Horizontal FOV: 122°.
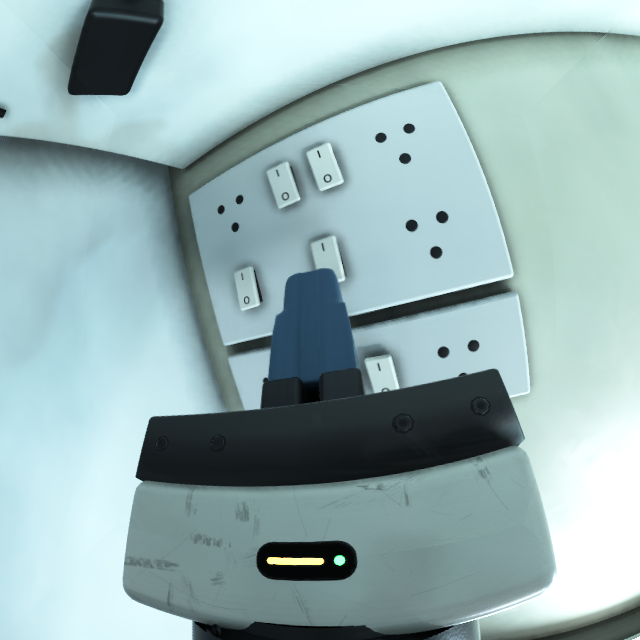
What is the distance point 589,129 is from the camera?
129mm

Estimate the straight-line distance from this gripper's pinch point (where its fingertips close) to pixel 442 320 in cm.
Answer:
10.5

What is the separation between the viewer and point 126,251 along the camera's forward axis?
0.743 feet

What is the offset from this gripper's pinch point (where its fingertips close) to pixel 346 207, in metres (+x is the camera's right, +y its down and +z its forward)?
(0.019, -0.074, 0.075)

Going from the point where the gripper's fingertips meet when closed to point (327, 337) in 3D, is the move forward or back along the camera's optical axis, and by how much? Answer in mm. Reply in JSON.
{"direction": "back", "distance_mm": 41}

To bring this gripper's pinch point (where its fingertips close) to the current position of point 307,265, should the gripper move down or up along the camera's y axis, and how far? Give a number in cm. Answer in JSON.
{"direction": "up", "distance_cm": 3.5}

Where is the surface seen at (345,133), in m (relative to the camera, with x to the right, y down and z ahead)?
(0.019, -0.140, 0.195)

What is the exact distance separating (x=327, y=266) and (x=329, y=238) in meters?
0.020

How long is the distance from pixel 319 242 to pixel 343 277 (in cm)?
3.2

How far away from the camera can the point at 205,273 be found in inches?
10.49

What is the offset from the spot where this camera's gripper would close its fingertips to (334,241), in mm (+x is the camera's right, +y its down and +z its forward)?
(10, -49, 77)

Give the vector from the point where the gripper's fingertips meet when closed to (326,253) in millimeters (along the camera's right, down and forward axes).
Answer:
(5, -41, 79)

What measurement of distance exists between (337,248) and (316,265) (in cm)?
2.0

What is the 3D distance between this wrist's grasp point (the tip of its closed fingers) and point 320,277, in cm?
2.1

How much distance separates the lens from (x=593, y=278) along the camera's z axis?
15.3cm

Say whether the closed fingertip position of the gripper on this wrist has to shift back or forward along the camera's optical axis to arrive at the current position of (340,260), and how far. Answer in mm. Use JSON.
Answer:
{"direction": "forward", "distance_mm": 77}

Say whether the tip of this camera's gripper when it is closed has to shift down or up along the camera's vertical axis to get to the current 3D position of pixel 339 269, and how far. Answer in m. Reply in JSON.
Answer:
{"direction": "up", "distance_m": 0.028}

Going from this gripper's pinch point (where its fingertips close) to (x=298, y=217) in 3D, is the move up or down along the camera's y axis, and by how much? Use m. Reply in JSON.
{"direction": "up", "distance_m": 0.072}

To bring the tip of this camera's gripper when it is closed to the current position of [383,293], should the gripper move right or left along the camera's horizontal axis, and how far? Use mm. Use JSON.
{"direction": "right", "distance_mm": 45}

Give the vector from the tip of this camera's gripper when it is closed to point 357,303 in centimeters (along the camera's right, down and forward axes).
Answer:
(2.7, -0.5, 8.4)
